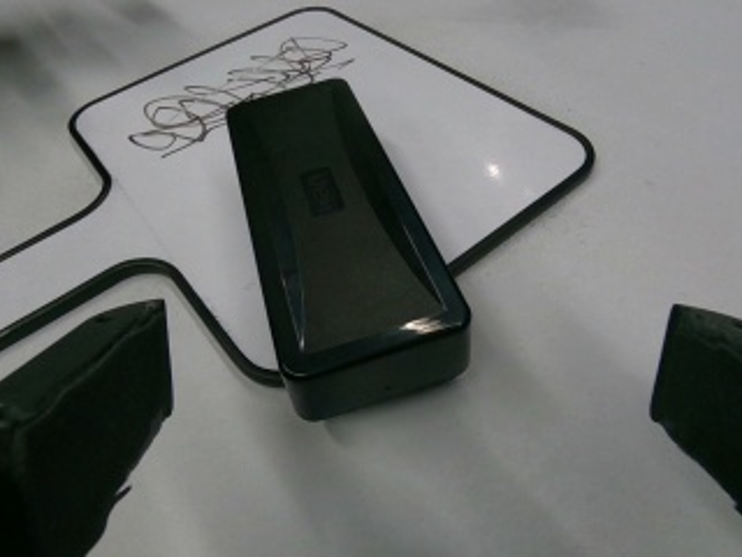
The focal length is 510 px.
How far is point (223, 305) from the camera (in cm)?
17.0
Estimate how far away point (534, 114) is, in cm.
21.5
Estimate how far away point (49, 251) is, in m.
0.20
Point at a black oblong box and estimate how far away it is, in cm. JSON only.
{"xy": [367, 307], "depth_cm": 12.7}
